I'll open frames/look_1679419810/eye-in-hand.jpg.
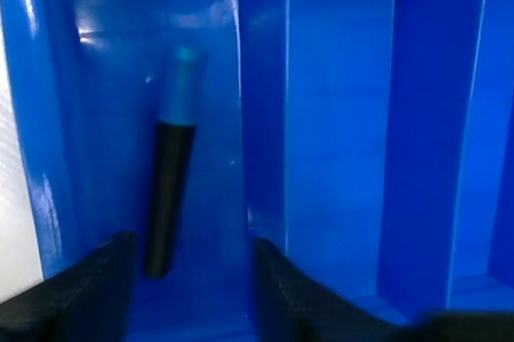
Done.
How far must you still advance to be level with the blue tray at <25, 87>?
2.3 cm
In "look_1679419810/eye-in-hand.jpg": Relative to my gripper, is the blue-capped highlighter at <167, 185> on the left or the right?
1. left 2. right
1
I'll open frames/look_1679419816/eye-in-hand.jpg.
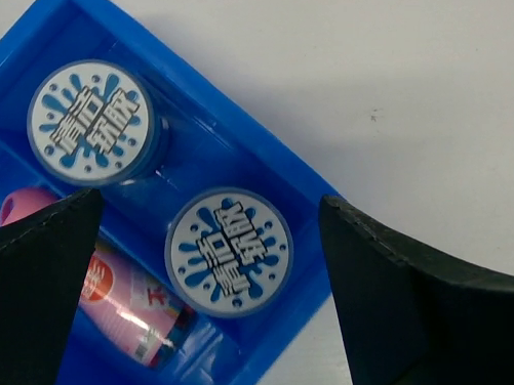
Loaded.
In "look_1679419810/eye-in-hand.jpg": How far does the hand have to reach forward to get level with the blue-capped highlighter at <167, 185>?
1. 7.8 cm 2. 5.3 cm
2
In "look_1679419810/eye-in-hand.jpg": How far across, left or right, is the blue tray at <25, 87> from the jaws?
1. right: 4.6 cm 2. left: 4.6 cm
2
